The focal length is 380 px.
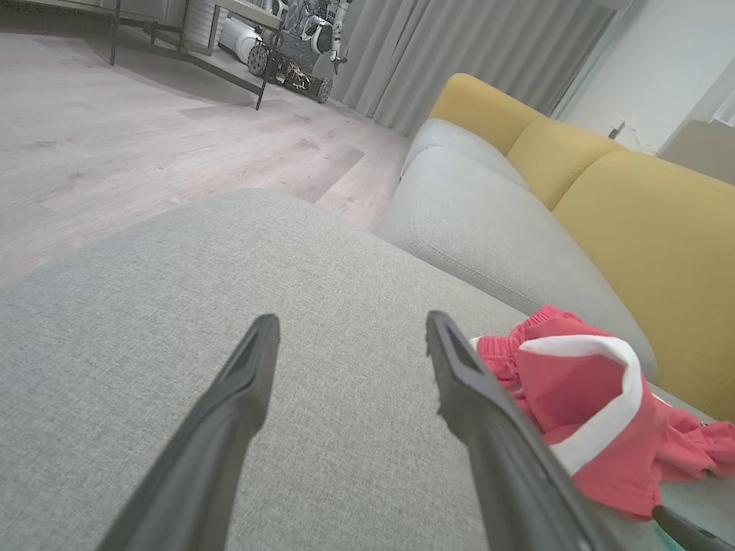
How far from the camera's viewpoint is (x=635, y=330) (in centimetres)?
74.0

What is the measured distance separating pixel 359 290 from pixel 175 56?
233.8 cm

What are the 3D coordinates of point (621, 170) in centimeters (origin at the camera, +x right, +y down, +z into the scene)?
(84.4, -35.1, 128.0)

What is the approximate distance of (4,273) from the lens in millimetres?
602

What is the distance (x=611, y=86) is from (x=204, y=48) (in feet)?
9.168

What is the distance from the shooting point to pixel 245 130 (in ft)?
5.707

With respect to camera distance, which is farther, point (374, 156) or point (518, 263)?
point (374, 156)

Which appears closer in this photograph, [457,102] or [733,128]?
[733,128]

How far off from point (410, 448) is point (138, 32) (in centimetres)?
288.5

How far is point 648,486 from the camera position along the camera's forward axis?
0.249 metres

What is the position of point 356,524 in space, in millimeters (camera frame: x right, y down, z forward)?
(-5, 124, 179)

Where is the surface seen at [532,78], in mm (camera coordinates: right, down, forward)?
(1413, -1693, 3308)

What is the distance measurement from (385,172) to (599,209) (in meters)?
1.260

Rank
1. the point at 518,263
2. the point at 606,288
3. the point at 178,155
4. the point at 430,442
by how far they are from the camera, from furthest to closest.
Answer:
the point at 178,155, the point at 606,288, the point at 518,263, the point at 430,442

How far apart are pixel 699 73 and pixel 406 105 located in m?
2.297

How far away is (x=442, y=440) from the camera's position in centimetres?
24.0

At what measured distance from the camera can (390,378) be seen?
10.48 inches

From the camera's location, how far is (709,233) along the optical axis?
81.2cm

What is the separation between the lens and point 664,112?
69.96 inches

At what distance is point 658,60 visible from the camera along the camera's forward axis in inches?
80.79

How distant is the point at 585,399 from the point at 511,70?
147.49 inches

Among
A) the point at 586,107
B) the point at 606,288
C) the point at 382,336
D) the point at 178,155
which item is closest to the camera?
the point at 382,336

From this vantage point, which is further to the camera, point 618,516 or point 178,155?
point 178,155
